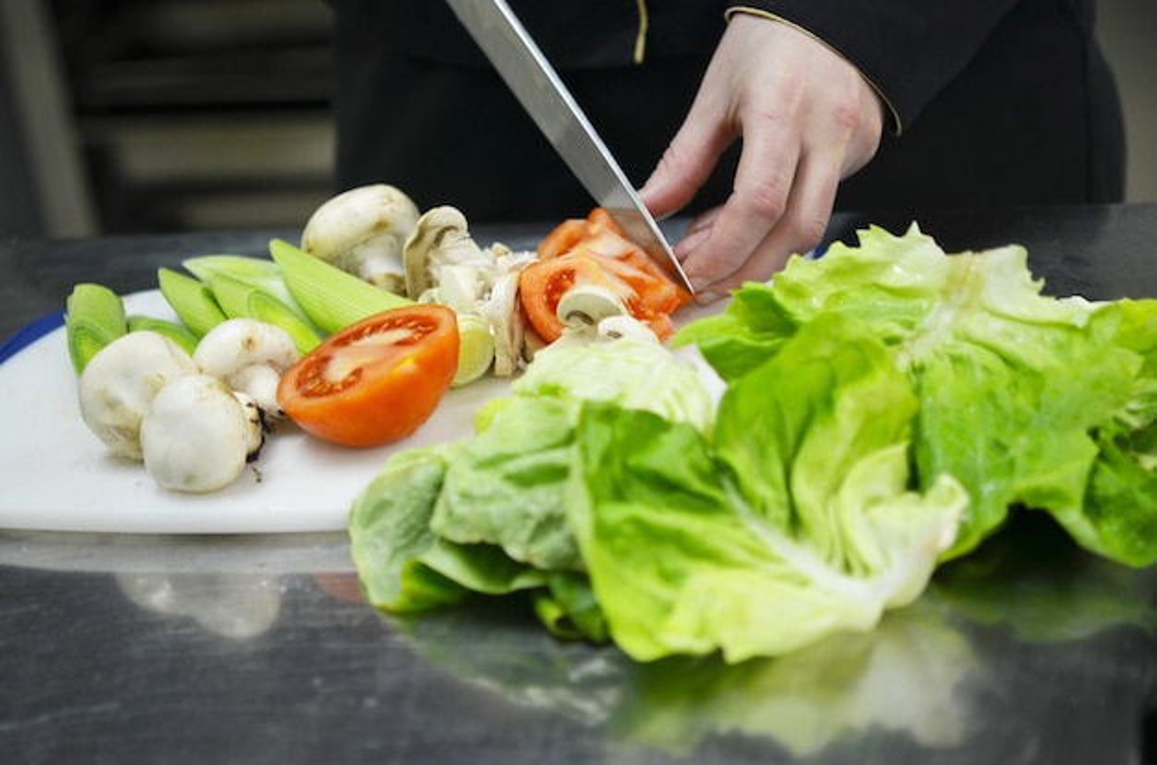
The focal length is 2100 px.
The lettuce leaf near (760, 507) — how wide is it in reality? A rough figure will do.
=> 11 cm
Counting whichever dimension is longest, which is bigger, the mushroom cap near (128, 387) or the tomato slice near (374, 377)?
=> The tomato slice
How far does the camera sit from the mushroom cap near (128, 387)? A rough figure will do.
=> 80 cm
